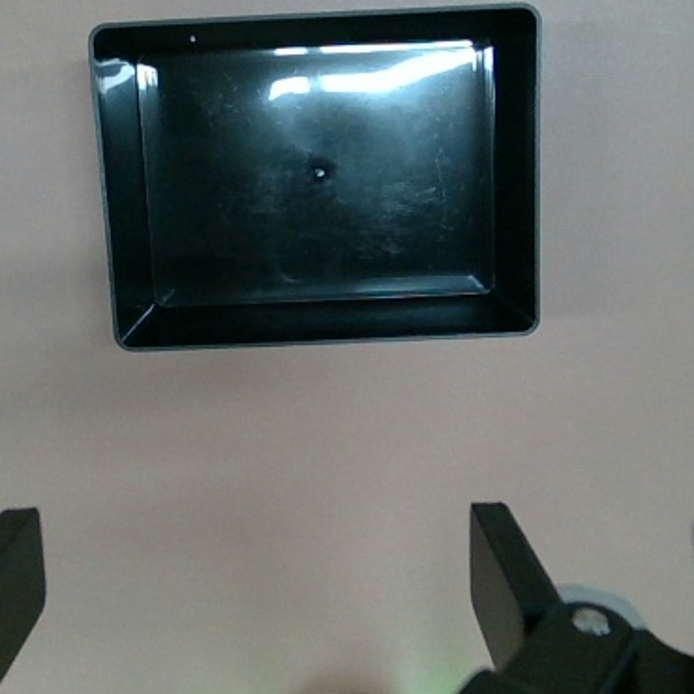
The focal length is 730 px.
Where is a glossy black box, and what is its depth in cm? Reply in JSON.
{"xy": [319, 175], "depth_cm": 63.0}
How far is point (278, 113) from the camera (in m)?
0.622
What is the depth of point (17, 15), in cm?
61.3
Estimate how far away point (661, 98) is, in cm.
61.2
